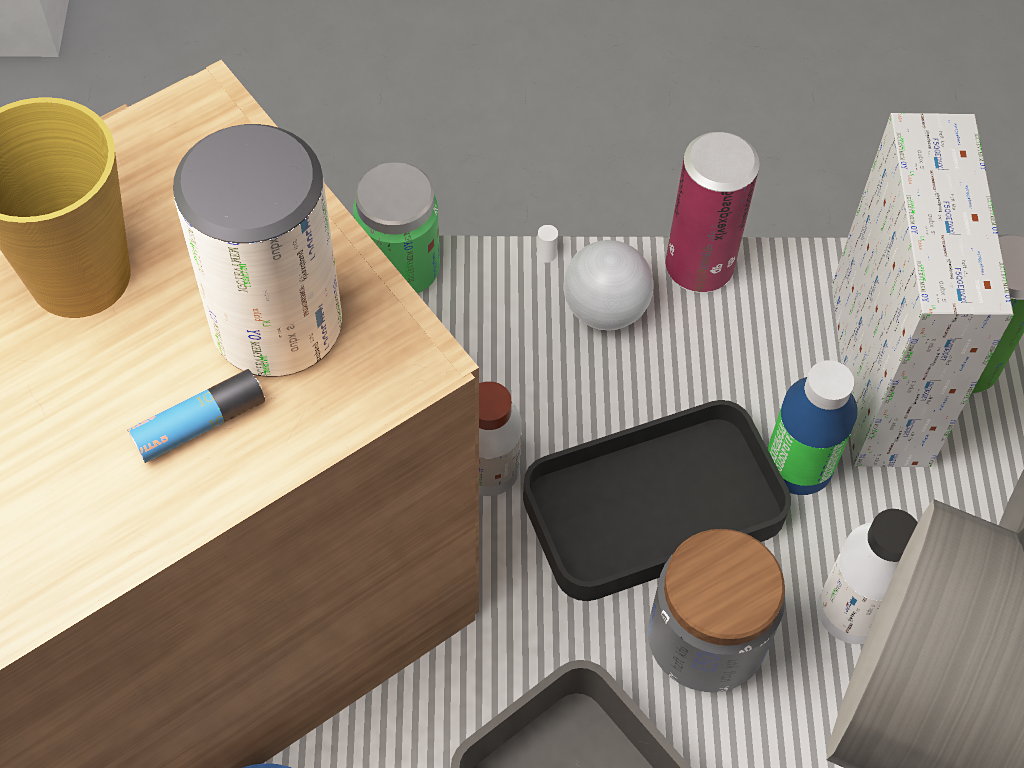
Do you think the battery at x=196, y=415 or the box at x=919, y=289 is closer to the camera? The closer one is the battery.
Is the bottle at x=863, y=575 more than 2 meters from where the picture was taken? True or false? false
Check which of the surface at x=726, y=515 and the surface at x=181, y=55 is farther from the camera. Farther: the surface at x=181, y=55
Is it the surface at x=399, y=258 or the surface at x=546, y=59 that's closer to the camera? The surface at x=399, y=258, I think.
The surface at x=735, y=438: more than 0.8 meters from the lens or not? True or false? true
Estimate the camera's range to the surface at x=778, y=432. The surface at x=778, y=432 sits about 1.071 meters away.
What depth would a depth sensor at the camera report for the surface at x=257, y=240? It's 0.676 meters away.
